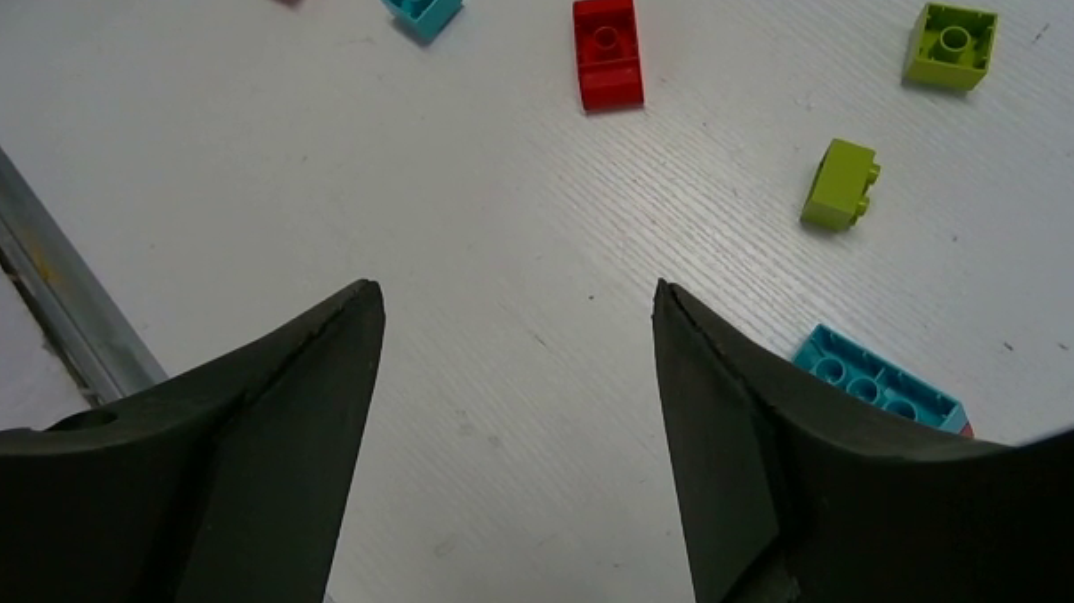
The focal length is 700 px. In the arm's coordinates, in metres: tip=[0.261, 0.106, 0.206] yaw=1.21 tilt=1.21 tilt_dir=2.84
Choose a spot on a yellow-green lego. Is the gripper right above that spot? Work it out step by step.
Yellow-green lego: pixel (836, 203)
Going straight down, the gripper lands at: (601, 382)
Error right in the image ≈ 0.107 m
Error up in the image ≈ 0.073 m
Image right, in the arm's axes = (cos(yaw), sin(yaw)) = (cos(1.21), sin(1.21)) = (0.353, 0.936)
Image up, in the arm's axes = (-sin(yaw), cos(yaw)) = (-0.936, 0.353)
Move = error right × image right + error up × image up = 0.107 × (0.353, 0.936) + 0.073 × (-0.936, 0.353) = (-0.031, 0.126) m
Target = tip + move = (0.261, 0.106) + (-0.031, 0.126) = (0.230, 0.232) m
Length of the move = √((-0.031)² + 0.126²) = 0.130 m
Lined up (within 0.02 m)? 0.130 ≥ 0.02, so no
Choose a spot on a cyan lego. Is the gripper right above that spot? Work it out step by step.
Cyan lego: pixel (827, 354)
Going straight down, the gripper lands at: (601, 382)
Error right in the image ≈ 0.102 m
Error up in the image ≈ 0.010 m
Image right, in the arm's axes = (cos(yaw), sin(yaw)) = (cos(1.21), sin(1.21)) = (0.353, 0.936)
Image up, in the arm's axes = (-sin(yaw), cos(yaw)) = (-0.936, 0.353)
Move = error right × image right + error up × image up = 0.102 × (0.353, 0.936) + 0.010 × (-0.936, 0.353) = (0.027, 0.099) m
Target = tip + move = (0.261, 0.106) + (0.027, 0.099) = (0.288, 0.205) m
Length of the move = √(0.027² + 0.099²) = 0.103 m
Lined up (within 0.02 m)? 0.103 ≥ 0.02, so no
